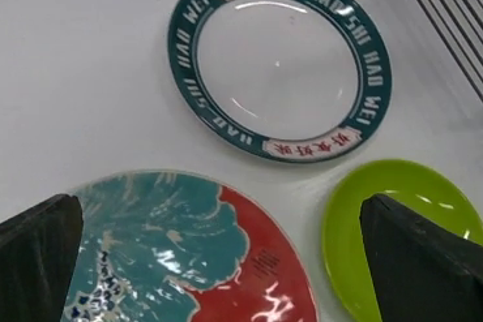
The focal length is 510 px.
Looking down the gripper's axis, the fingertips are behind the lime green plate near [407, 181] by 16.5 centimeters.
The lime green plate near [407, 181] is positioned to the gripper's right.
